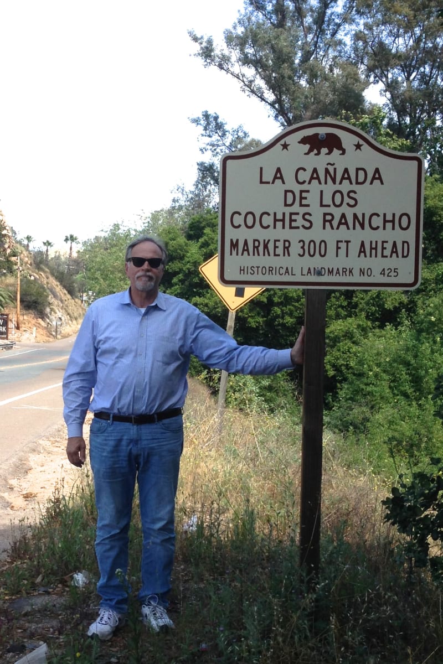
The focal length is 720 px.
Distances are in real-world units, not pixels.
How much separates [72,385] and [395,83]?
27558mm

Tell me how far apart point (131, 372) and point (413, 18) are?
28.1 meters

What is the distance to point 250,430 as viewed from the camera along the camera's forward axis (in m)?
9.42

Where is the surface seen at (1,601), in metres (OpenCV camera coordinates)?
(-1.22, 1.49, 4.02)

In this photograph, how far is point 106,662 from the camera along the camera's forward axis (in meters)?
3.29

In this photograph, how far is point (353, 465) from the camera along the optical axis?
9.54m

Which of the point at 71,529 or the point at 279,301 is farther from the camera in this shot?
the point at 279,301

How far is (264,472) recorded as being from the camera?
6586 millimetres

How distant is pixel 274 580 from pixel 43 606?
1.33 m

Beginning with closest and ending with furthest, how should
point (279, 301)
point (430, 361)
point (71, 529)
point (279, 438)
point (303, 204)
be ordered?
point (303, 204) < point (71, 529) < point (279, 438) < point (430, 361) < point (279, 301)

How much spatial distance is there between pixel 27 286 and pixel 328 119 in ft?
202

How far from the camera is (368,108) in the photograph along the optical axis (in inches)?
1168

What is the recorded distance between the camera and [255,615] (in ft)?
10.3

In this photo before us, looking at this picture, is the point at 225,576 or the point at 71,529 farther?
the point at 71,529

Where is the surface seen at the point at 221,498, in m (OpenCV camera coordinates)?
(0.00, 1.25, 5.41)

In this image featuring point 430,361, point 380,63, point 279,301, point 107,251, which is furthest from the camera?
point 107,251

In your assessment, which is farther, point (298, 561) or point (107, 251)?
point (107, 251)

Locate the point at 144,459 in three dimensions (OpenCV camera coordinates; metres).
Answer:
(-0.39, 0.64, 3.62)

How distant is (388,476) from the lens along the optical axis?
10.0 m

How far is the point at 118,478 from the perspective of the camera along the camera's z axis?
3617 mm

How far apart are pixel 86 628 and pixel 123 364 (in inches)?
51.9

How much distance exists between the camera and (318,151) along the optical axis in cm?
333

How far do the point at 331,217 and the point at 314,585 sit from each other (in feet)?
5.55
